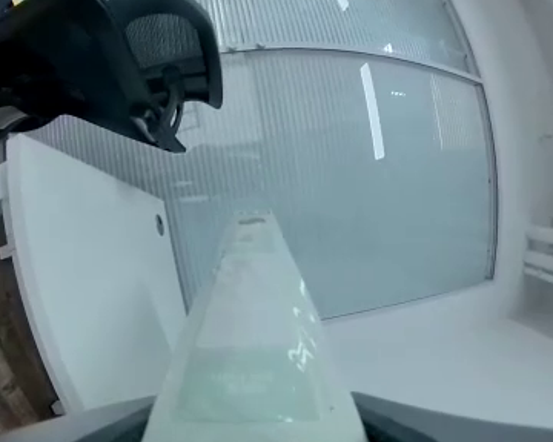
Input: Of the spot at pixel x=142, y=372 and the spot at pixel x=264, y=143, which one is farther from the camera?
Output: The spot at pixel x=264, y=143.
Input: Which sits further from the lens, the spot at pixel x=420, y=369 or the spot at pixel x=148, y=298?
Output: The spot at pixel x=420, y=369.
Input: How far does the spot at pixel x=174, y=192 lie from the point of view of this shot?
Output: 30.5 inches.
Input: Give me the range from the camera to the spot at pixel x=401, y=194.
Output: 36.3 inches.
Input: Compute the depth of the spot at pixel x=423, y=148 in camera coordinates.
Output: 37.1 inches.
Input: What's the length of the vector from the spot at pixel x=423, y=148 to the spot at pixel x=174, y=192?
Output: 39.7 inches.
